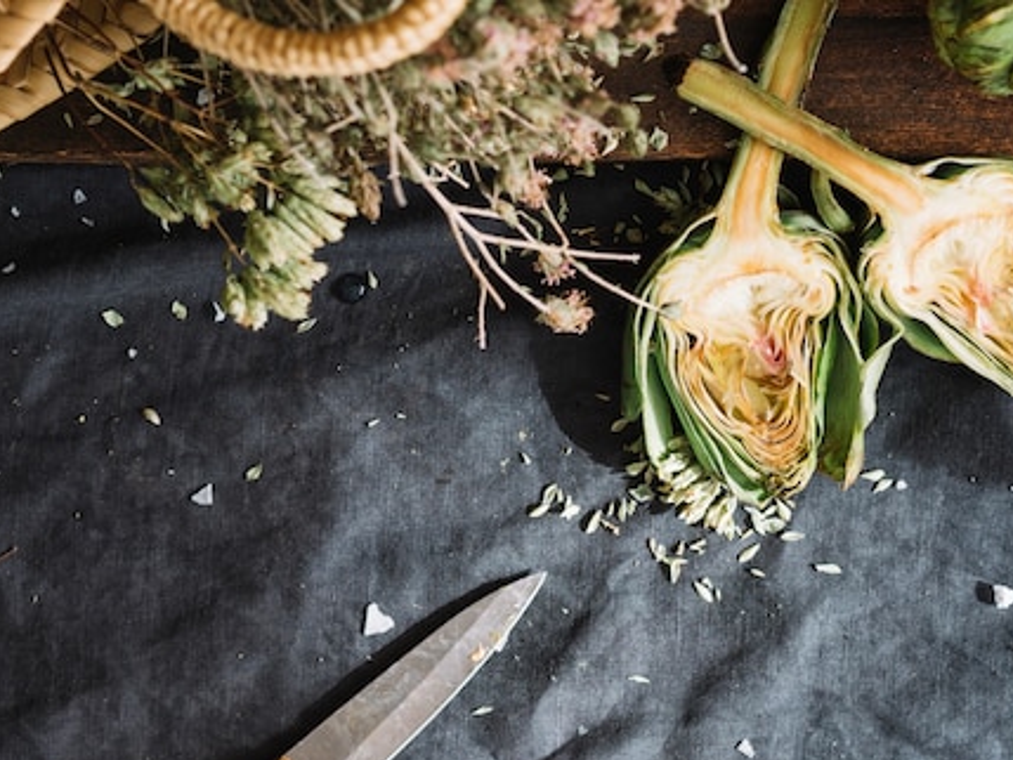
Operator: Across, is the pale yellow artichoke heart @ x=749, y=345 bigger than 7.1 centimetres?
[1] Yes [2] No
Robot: [2] No
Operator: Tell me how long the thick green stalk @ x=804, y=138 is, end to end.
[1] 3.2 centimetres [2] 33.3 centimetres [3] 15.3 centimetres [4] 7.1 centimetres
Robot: [4] 7.1 centimetres
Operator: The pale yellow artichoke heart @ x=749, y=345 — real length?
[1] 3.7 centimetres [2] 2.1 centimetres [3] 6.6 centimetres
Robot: [3] 6.6 centimetres
